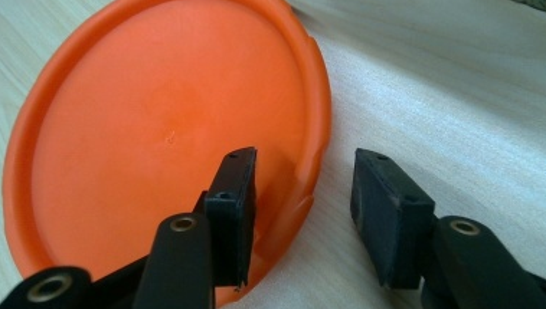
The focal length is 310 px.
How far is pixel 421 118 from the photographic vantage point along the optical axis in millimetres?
112

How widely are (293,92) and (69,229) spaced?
10.1cm

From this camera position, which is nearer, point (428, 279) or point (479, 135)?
point (428, 279)

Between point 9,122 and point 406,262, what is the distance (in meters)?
0.233

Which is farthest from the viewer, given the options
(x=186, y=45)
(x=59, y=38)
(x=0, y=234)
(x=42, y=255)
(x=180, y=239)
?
(x=59, y=38)

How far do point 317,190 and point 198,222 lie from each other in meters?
0.059

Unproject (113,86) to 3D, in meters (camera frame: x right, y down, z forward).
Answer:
(-0.079, -0.033, 0.153)

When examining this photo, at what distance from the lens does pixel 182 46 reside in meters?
0.143

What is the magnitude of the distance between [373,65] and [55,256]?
14.3cm

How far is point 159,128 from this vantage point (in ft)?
0.451

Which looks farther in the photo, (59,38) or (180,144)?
(59,38)

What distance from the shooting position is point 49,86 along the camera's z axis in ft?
0.512

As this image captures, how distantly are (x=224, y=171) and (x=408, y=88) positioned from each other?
0.078 meters

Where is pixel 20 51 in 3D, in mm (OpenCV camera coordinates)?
(-171, -70, 210)

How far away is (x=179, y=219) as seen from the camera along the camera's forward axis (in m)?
0.070

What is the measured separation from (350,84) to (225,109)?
0.167 feet

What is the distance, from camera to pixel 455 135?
10.7cm

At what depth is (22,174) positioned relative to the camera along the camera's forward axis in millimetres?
135

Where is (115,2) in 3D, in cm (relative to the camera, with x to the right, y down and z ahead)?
(-7.9, -7.7, 15.6)

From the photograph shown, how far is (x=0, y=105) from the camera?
0.657ft

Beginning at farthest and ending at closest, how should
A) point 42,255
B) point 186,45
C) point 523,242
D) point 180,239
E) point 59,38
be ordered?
point 59,38, point 186,45, point 42,255, point 523,242, point 180,239

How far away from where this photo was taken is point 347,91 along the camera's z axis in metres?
0.124
